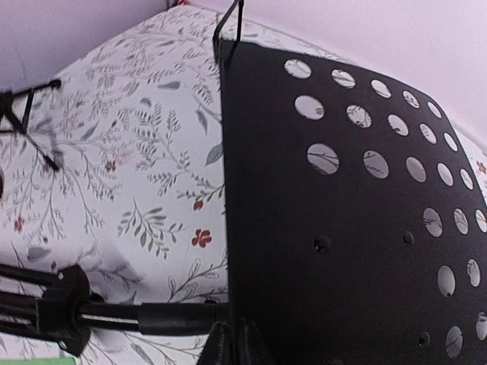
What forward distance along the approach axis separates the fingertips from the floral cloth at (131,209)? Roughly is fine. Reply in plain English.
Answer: 15 centimeters ahead.
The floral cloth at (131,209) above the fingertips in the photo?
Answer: Yep.
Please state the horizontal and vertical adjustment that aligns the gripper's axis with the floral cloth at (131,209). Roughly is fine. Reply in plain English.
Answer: Move 9 centimeters to the left and 3 centimeters down.
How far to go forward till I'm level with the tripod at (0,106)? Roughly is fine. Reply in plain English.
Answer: Looks like 20 centimeters.
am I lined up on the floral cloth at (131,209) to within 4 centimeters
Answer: nope
